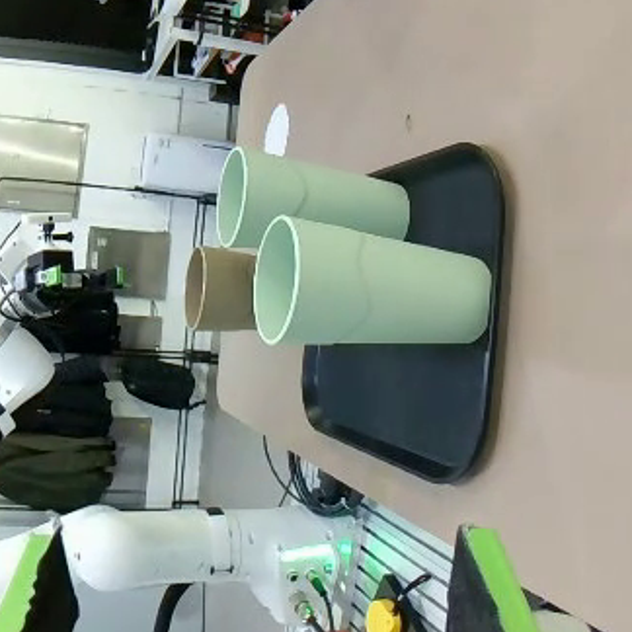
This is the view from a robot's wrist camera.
Query: Comparing closeness to the camera, which of these claims is accurate: the mint cup at 332,285 is nearer or the tan cup at 221,276 is nearer? Format: JSON
Result: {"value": "the mint cup is nearer"}
Query: In a mirror-image copy of the picture, is the mint cup at 332,285 farther left than the tan cup at 221,276? Format: JSON
Result: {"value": "yes"}
Query: Imagine looking back at the camera from the far side of the scene. Would the tan cup at 221,276 be on your right or left compared to the mint cup at 332,285? Format: JSON
Result: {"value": "right"}
